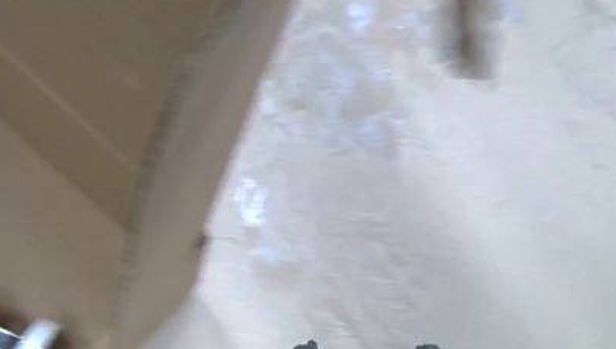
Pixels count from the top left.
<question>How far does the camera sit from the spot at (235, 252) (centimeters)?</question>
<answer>31.4 centimeters</answer>
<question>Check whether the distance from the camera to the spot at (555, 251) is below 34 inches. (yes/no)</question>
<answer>yes</answer>
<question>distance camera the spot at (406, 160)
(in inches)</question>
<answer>14.0 inches</answer>
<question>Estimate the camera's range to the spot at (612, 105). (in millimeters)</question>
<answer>409 millimeters</answer>
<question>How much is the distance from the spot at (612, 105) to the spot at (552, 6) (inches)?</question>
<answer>3.0 inches</answer>
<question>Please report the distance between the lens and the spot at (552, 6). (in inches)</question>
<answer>16.8 inches</answer>
